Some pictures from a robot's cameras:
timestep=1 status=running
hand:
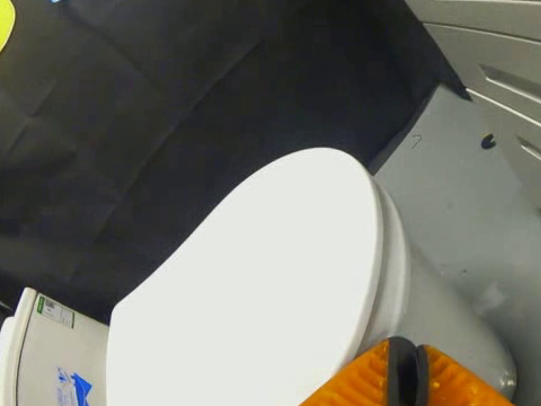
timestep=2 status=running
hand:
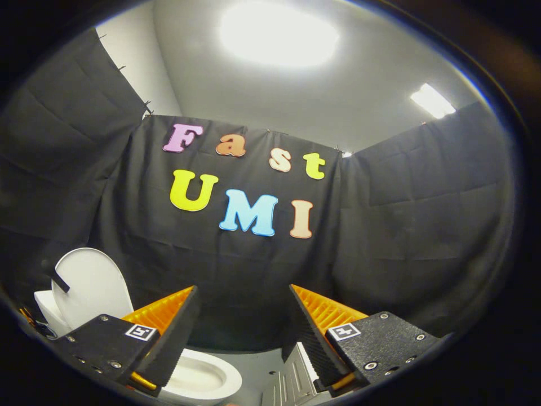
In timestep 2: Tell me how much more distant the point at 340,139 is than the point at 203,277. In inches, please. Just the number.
72.7
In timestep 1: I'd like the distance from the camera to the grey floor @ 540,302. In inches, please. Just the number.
14.9
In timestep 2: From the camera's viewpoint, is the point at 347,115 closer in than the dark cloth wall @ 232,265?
no
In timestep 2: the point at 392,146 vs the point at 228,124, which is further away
point at 228,124
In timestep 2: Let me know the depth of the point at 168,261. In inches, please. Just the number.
38.8
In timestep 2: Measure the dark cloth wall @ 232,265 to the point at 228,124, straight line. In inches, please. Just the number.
54.0
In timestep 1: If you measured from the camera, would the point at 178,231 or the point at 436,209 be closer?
point at 436,209
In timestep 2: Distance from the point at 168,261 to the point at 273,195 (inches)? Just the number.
35.2
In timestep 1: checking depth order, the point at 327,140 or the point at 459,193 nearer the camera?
point at 459,193
